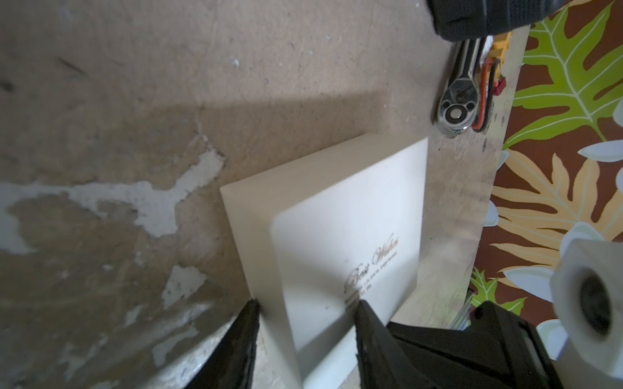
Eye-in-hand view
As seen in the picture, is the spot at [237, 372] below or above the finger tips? Below
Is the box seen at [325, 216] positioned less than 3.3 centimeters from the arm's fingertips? No
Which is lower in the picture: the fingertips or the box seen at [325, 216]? The fingertips
